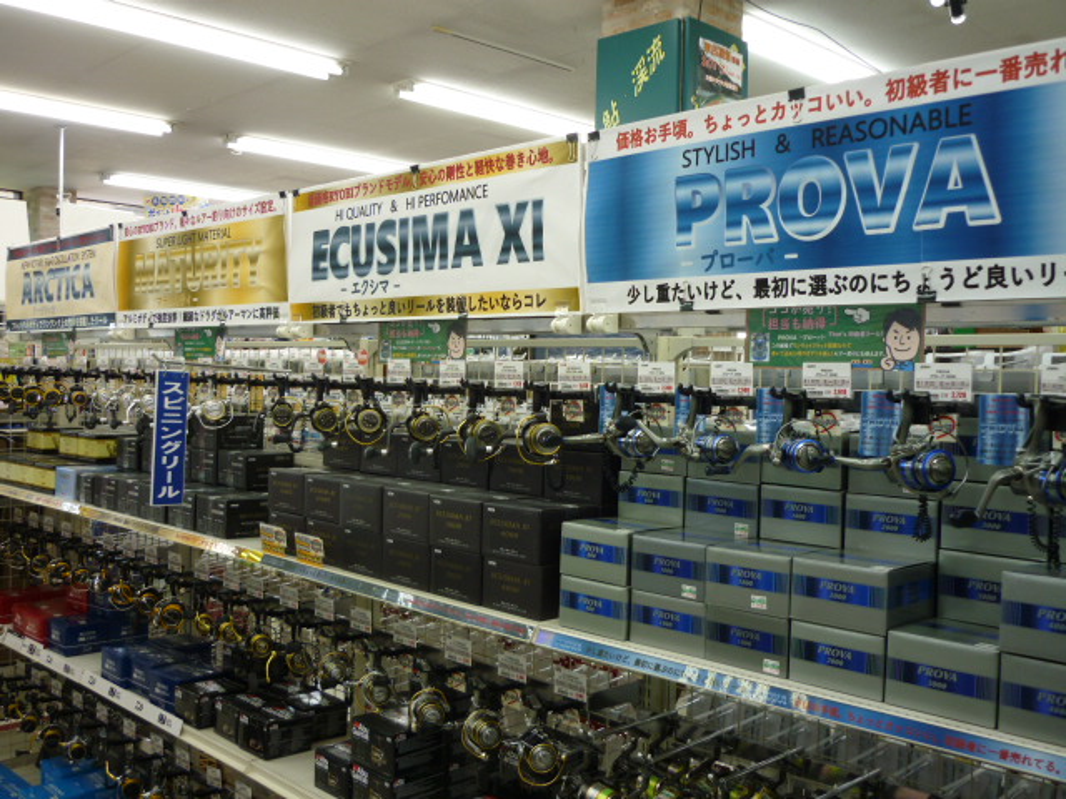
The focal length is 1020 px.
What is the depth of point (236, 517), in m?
2.468
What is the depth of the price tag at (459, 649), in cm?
205.6
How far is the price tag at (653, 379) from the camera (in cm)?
155.7
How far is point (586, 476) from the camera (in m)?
1.885
